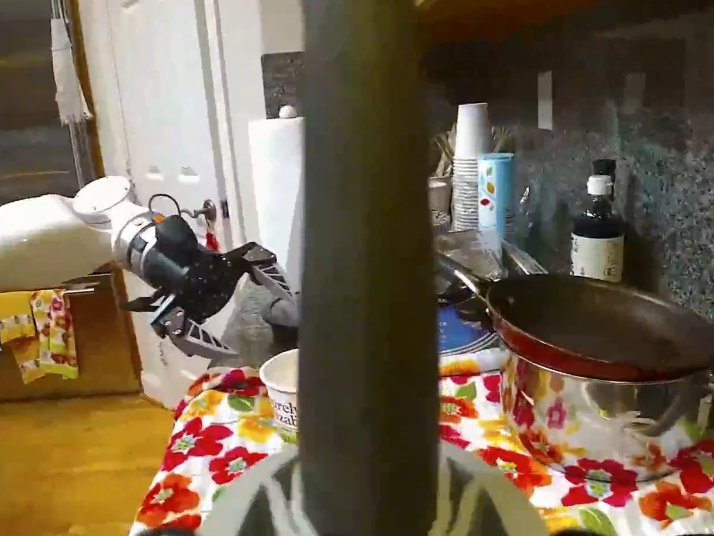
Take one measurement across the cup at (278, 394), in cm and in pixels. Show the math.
True span: about 6.9 cm
Endpoints: (278, 428), (279, 353)
Apparent span = sqrt((279 - 278)^2 + (428 - 353)^2) = 75 px
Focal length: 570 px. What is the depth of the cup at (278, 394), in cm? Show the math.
Distance from the camera = focal length * true span / apparent span = 570 * 6.9 / 75 = 52.4 cm
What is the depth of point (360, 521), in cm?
8.2
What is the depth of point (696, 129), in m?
0.646
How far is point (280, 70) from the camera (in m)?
1.490
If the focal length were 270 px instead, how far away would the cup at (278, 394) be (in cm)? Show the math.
Distance from the camera = focal length * true span / apparent span = 270 * 6.9 / 75 = 24.8 cm
